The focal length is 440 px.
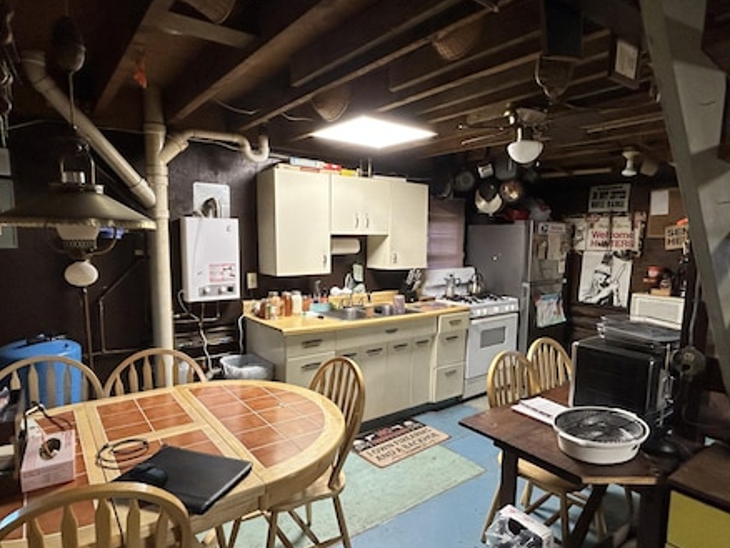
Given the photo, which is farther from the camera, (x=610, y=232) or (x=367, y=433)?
(x=610, y=232)

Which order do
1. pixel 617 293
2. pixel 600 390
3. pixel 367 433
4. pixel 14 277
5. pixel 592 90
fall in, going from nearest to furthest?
pixel 600 390
pixel 592 90
pixel 14 277
pixel 367 433
pixel 617 293

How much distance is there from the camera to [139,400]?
198 centimetres

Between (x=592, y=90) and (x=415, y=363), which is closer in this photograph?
(x=592, y=90)

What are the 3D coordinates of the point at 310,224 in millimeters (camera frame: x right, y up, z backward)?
(-421, 385, -3491)

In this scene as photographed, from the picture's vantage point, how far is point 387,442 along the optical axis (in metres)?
3.18

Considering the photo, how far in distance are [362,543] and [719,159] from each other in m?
2.09

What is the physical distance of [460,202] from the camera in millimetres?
4738

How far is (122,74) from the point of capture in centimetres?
208

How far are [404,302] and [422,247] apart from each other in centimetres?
58

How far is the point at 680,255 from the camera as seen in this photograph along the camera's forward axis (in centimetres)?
417

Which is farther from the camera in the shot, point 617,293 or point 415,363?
point 617,293

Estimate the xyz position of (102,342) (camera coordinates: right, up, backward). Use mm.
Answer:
(-1771, -466, -2997)

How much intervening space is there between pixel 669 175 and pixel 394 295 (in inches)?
112

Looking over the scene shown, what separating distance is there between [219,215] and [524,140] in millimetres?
2159

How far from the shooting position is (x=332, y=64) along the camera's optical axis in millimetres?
1827

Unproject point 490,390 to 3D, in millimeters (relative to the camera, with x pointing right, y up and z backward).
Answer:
(623, -579, -2168)

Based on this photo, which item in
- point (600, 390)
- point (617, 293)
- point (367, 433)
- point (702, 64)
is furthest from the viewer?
point (617, 293)

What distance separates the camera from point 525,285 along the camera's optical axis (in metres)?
4.27

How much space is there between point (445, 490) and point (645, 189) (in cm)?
363

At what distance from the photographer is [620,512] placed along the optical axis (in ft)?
7.94

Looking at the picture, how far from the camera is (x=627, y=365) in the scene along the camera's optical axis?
72.6 inches

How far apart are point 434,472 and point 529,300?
2.19 m
